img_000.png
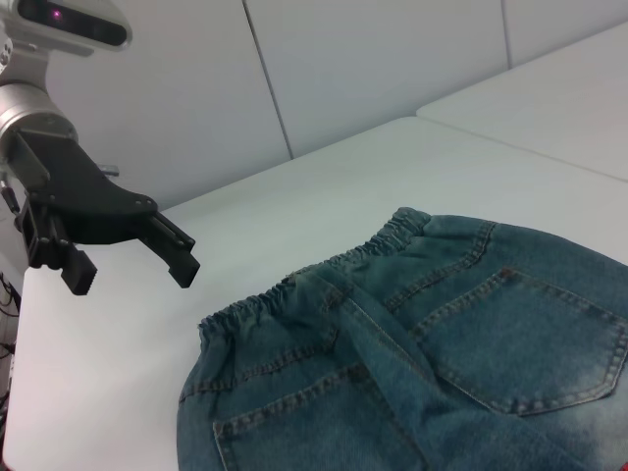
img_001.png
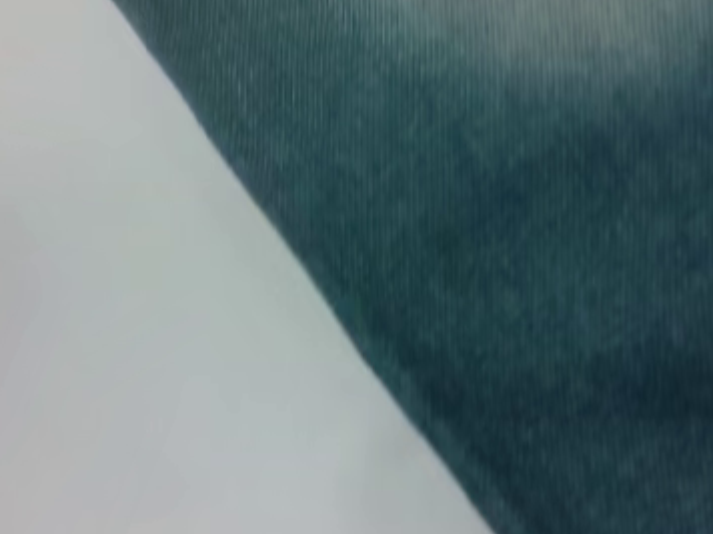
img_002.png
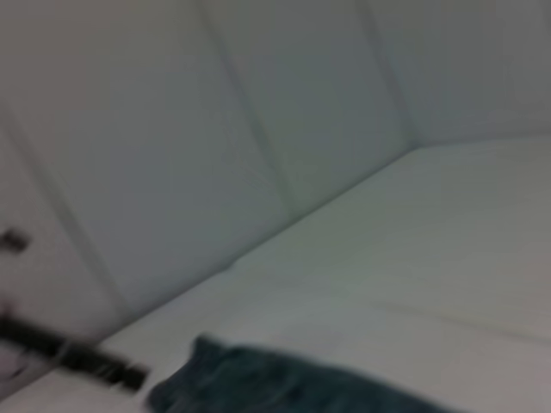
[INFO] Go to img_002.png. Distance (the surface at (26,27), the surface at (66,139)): 6.6 inches
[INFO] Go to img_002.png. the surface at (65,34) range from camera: 30.7 inches
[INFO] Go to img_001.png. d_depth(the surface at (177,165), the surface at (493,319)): 1.3 inches
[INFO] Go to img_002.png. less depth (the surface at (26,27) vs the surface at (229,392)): the surface at (229,392)
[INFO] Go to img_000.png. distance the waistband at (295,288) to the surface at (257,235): 8.0 inches
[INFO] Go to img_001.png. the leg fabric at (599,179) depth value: 8.0 inches
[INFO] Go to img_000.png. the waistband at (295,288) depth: 19.3 inches
